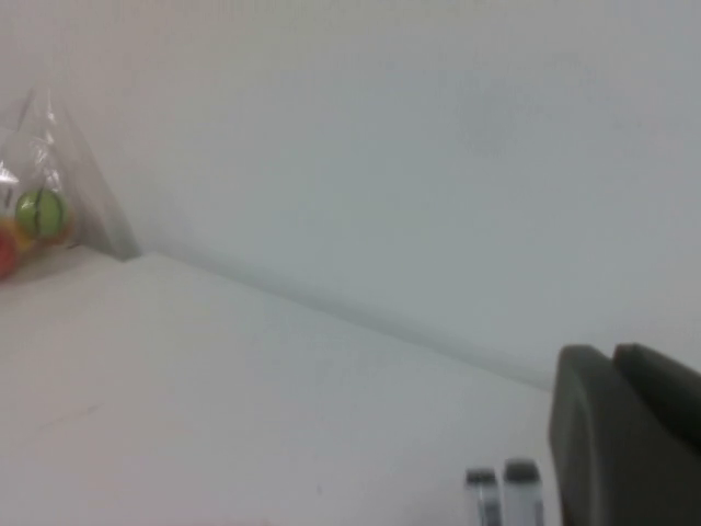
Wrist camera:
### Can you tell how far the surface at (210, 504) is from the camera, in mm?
506 mm

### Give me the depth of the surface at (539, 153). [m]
0.549 m

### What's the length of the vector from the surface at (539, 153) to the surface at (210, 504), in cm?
38.2 cm

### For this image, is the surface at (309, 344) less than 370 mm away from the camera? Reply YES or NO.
NO

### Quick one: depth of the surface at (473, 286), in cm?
64.6 cm

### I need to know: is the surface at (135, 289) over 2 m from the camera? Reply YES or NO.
NO

